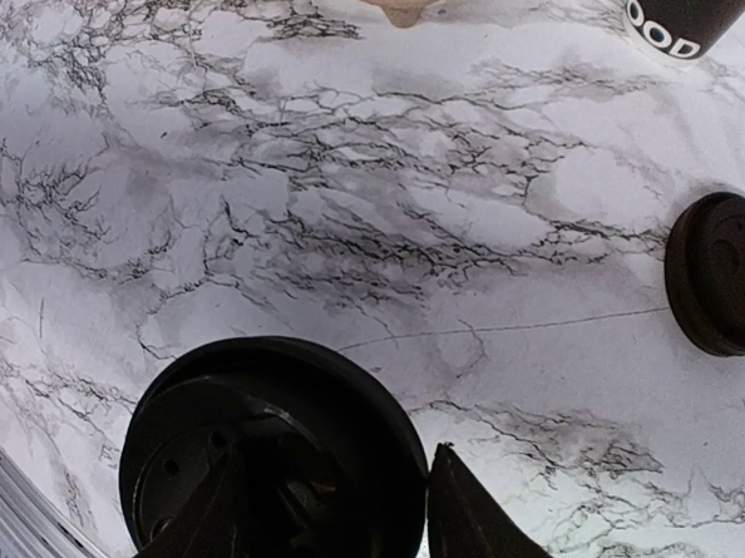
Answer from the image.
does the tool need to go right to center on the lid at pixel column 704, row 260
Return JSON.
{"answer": true}

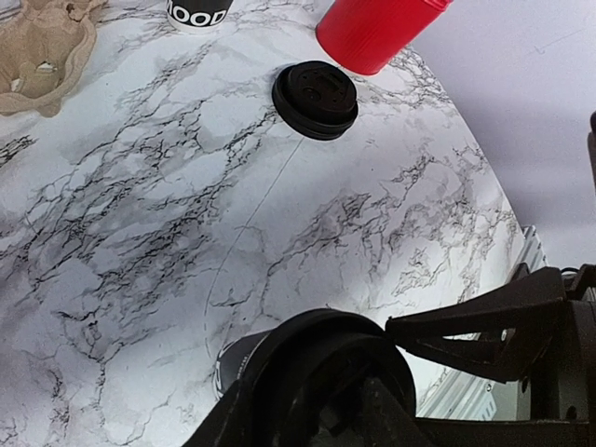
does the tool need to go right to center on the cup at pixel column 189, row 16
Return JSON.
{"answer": false}

